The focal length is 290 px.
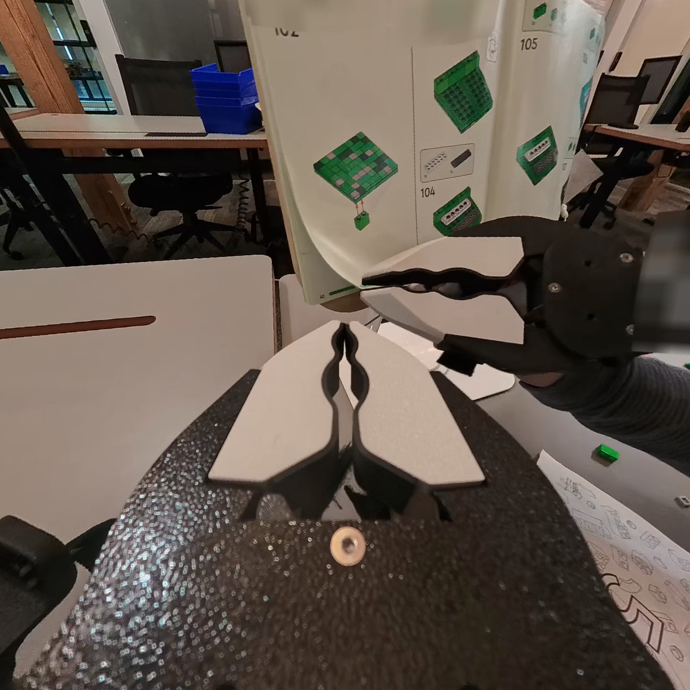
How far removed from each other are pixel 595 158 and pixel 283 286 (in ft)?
10.236

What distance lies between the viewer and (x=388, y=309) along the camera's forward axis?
6.70 inches

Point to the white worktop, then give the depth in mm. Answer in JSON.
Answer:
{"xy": [111, 373], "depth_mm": 315}

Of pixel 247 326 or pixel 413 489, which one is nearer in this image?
pixel 413 489

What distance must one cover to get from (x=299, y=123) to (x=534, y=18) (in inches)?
8.03

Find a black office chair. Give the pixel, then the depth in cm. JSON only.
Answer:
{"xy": [179, 194], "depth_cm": 170.2}

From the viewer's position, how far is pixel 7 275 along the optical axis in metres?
0.448

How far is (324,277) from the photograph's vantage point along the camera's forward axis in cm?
20.1

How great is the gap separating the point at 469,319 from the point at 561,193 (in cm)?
26.0

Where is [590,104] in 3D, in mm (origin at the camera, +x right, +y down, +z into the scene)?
(2079, -2031, 2447)

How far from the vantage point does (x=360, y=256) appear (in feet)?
0.670

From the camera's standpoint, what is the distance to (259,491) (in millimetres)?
62

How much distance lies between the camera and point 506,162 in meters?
0.254

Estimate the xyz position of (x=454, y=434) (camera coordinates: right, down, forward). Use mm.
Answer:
(28, 23, 74)

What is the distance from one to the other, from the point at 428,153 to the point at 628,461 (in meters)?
0.374

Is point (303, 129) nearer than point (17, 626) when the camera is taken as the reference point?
No

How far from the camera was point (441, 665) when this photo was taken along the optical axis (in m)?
0.038

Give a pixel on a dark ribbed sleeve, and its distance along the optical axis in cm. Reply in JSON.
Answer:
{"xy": [616, 406], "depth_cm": 19.0}

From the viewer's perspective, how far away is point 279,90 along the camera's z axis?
0.510 ft

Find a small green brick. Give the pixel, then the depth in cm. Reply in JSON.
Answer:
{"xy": [607, 452], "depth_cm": 30.8}

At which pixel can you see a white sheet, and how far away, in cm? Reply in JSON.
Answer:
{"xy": [642, 559], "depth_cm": 23.4}

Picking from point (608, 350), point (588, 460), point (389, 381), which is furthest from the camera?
point (588, 460)
